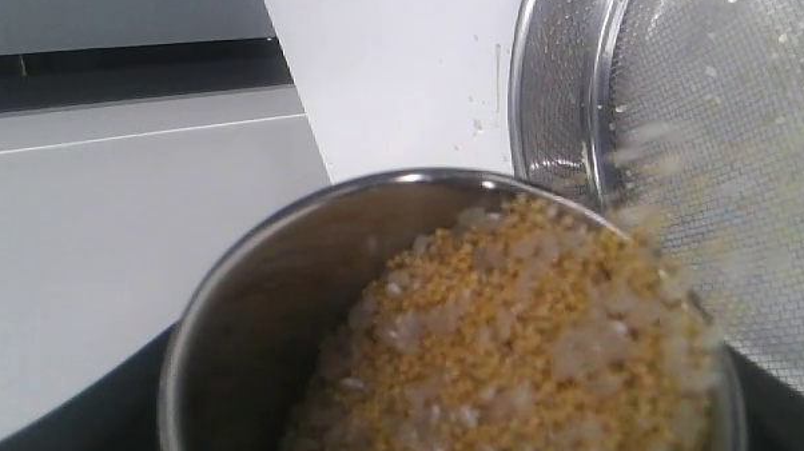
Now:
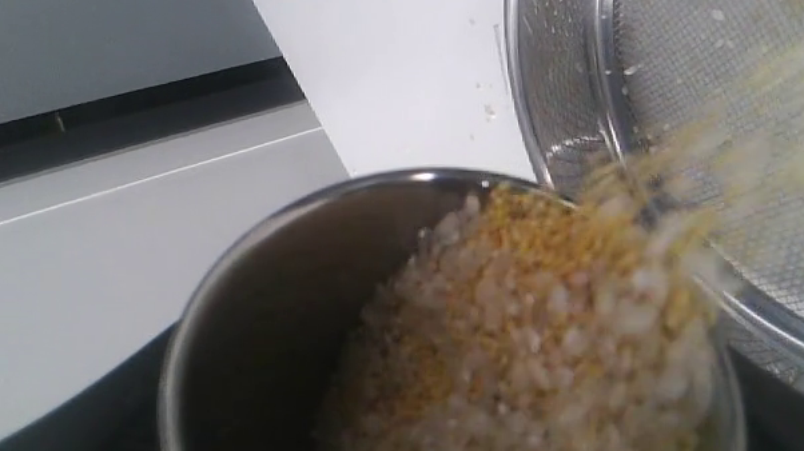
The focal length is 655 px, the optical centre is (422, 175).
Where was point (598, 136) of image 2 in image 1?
[580, 165]
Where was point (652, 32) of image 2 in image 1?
[647, 77]
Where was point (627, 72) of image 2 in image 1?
[617, 110]
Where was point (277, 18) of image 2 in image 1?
[280, 0]
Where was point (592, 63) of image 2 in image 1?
[586, 96]
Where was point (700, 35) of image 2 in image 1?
[691, 87]
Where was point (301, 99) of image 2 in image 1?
[288, 83]
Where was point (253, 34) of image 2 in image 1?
[250, 12]
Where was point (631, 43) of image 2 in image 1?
[625, 83]
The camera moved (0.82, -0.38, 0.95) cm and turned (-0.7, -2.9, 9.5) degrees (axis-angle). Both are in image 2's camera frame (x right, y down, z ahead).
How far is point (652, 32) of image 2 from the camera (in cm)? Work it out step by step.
Same point in image 1: (647, 77)
Lens distortion: small
With the camera's turn undone = (647, 77) rotated by (0.7, 2.9, -9.5) degrees = (665, 28)
Shift in x = 665 - 652 = 13 px
Pixels from centre = 665 - 422 = 243 px
Depth = (focal length * move right - pixels from centre * move ahead) / shift = (655 * 0.82 - 243 * 0.95) / 13 = (537.1 - 230.85) / 13 = 306.25 / 13 = 23.6 cm
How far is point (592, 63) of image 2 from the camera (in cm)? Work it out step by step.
Same point in image 1: (586, 96)
Lens distortion: small
With the camera's turn undone = (586, 96) rotated by (0.7, 2.9, -9.5) degrees = (606, 58)
Shift in x = 606 - 592 = 14 px
Pixels from centre = 606 - 422 = 184 px
Depth = (focal length * move right - pixels from centre * move ahead) / shift = (655 * 0.82 - 184 * 0.95) / 14 = (537.1 - 174.8) / 14 = 362.3 / 14 = 25.9 cm
